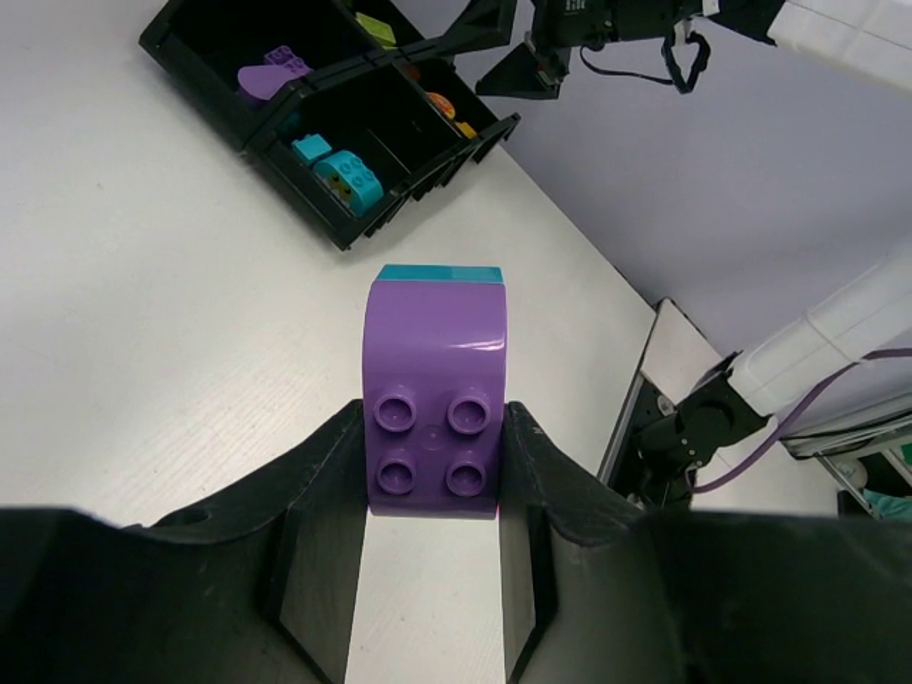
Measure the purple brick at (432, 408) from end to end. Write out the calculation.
True size ≈ 5.6 cm
Edges: (430, 516), (436, 283)
Apparent size = √((436 - 430)² + (516 - 283)²) = 233 px
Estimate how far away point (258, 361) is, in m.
0.414
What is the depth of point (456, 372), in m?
0.121
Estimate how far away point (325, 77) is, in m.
0.478
